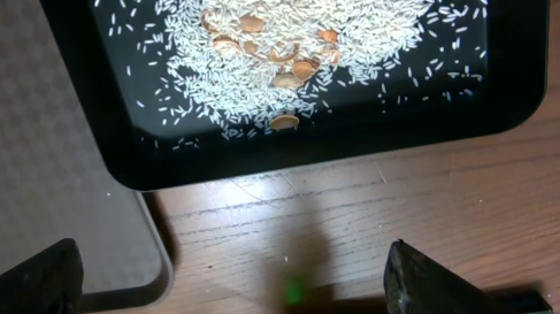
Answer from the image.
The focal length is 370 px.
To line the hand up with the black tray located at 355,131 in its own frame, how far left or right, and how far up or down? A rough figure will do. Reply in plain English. The alignment correction needed for the black tray located at 355,131 in the gripper frame is 87 millimetres to the right and 34 millimetres down.
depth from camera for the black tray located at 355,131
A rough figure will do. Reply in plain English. The camera is separated from the black tray located at 355,131 by 259 millimetres.
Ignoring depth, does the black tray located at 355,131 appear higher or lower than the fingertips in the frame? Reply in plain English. In the frame, the black tray located at 355,131 appears higher than the fingertips.
